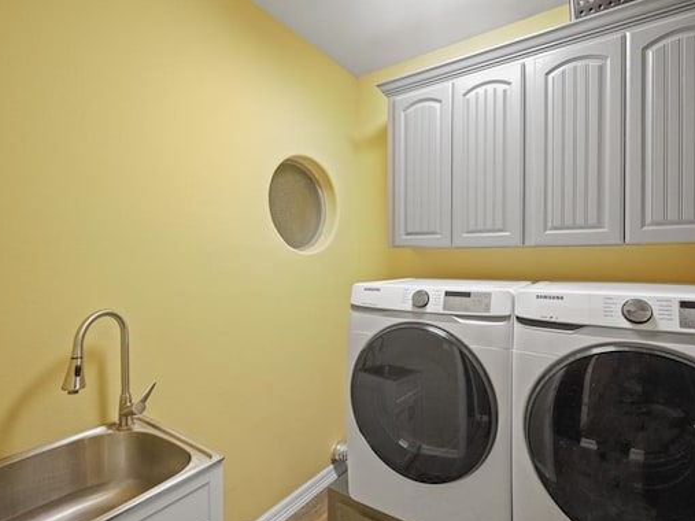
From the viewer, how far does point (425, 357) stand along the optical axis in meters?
1.31

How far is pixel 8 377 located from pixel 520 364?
1526 mm

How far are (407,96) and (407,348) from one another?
1312mm

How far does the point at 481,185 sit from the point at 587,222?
47 centimetres

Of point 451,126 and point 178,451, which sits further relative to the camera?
point 451,126

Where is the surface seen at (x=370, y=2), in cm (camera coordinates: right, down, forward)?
(13, -126, 176)

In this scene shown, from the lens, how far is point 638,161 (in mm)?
1235

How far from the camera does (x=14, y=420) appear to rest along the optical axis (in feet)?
3.64

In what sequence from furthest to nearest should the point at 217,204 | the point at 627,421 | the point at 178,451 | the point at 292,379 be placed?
the point at 292,379 > the point at 217,204 > the point at 178,451 > the point at 627,421

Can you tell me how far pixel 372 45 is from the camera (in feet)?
6.91

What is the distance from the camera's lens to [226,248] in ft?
5.46

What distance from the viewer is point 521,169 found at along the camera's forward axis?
1494mm

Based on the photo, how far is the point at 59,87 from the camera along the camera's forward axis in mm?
1210

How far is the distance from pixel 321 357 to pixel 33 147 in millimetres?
1553

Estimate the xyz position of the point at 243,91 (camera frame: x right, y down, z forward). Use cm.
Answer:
(-47, -79, 174)

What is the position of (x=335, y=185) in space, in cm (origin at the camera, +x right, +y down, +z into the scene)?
(-6, -46, 224)

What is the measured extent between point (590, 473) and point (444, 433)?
460 mm

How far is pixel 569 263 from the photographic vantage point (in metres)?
1.66

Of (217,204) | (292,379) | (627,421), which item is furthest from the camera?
(292,379)

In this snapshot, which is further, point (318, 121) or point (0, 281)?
point (318, 121)

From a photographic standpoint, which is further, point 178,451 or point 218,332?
point 218,332

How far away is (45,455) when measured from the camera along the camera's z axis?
3.71ft

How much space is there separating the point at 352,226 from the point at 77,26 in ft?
5.09
